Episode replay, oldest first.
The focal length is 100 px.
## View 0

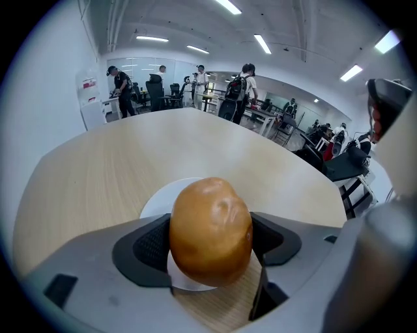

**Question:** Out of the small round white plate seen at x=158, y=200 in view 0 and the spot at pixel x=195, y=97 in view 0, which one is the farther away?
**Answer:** the spot at pixel x=195, y=97 in view 0

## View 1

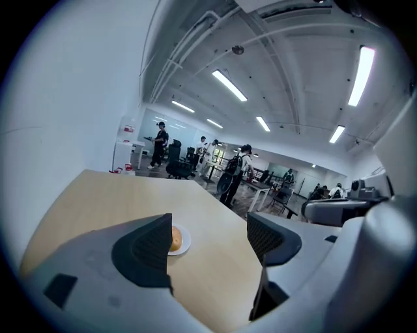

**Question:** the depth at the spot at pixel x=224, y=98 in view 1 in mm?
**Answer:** around 3654 millimetres

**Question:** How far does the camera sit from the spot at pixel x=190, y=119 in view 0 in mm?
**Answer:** around 460 millimetres

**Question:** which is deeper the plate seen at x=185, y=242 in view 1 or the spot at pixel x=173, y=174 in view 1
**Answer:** the spot at pixel x=173, y=174 in view 1

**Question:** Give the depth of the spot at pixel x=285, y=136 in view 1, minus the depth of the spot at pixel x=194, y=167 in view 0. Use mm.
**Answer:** 3743 millimetres

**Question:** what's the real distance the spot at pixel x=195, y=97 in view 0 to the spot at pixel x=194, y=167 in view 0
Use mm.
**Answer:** around 3228 millimetres

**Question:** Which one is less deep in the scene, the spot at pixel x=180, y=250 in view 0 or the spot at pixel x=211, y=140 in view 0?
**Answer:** the spot at pixel x=180, y=250 in view 0

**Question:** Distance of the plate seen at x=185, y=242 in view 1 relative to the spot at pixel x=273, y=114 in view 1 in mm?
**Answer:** around 4821 millimetres

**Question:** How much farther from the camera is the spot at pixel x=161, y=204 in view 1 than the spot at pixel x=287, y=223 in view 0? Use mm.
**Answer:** 434 millimetres

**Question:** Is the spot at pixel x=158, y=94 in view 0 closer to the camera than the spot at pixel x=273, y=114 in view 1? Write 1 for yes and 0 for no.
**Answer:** 1

